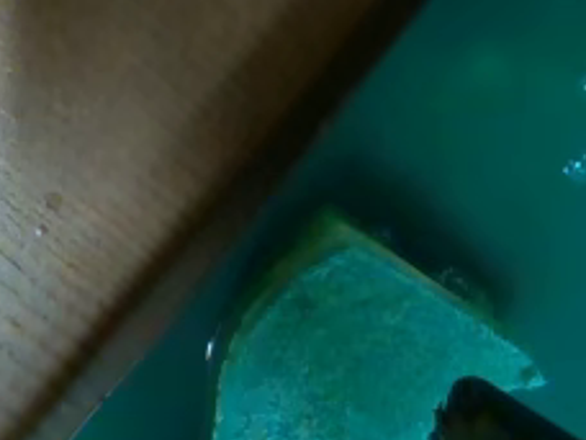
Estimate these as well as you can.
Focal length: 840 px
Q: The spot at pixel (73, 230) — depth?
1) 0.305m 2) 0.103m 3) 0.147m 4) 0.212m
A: 4
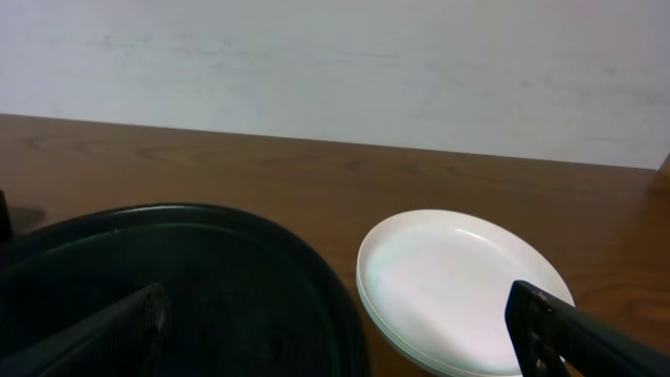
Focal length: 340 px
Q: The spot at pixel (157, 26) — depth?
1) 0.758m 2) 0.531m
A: 2
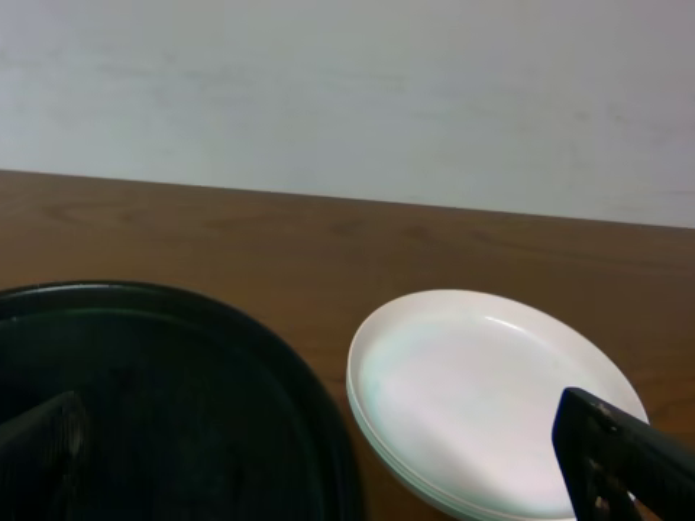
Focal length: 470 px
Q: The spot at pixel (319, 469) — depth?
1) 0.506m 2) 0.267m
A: 2
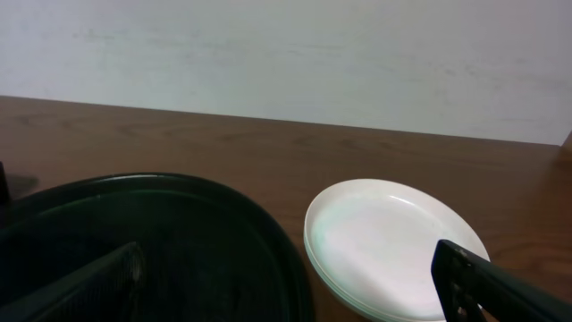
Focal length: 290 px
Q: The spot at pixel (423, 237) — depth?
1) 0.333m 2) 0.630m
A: 1
